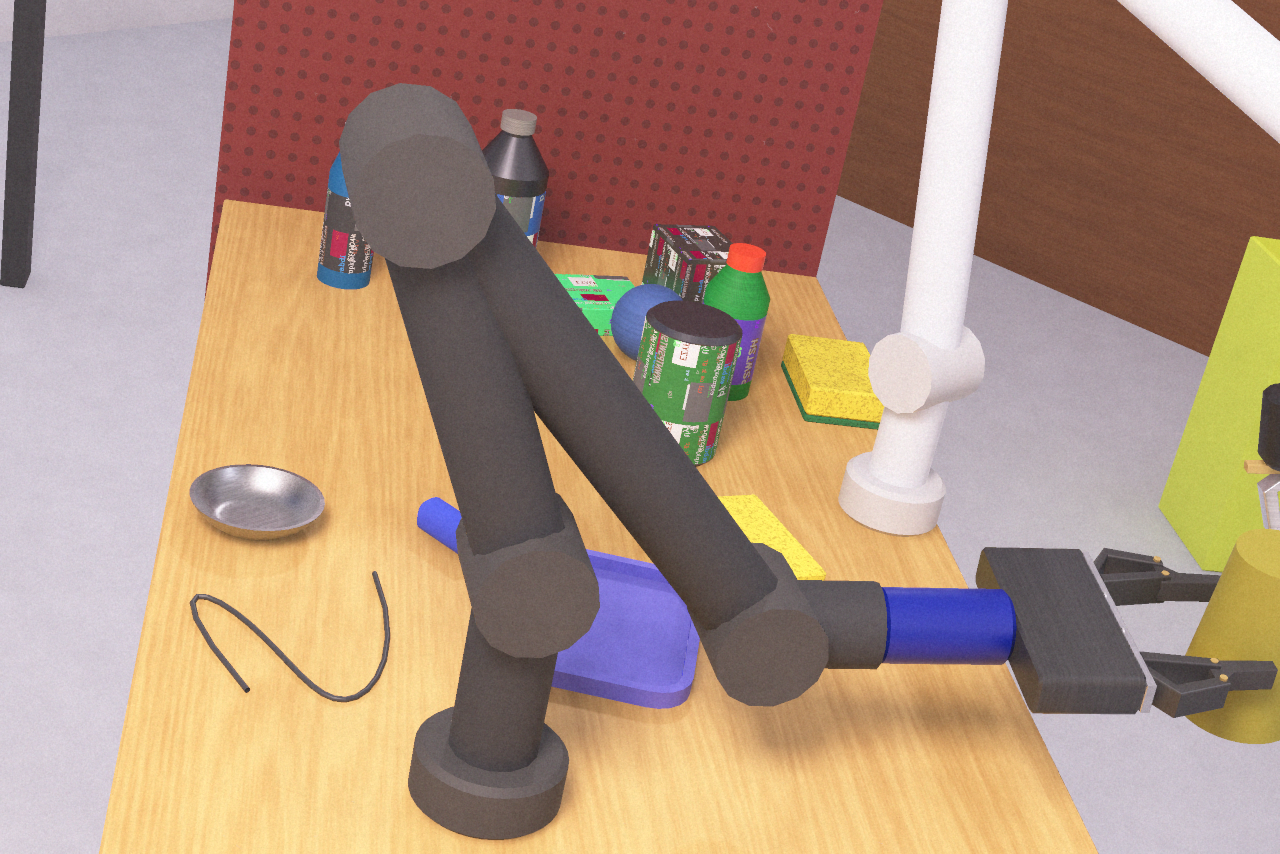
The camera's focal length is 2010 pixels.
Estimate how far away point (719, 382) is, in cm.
149.9
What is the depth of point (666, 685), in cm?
124.9
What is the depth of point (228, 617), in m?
1.232
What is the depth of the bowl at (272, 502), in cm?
132.0
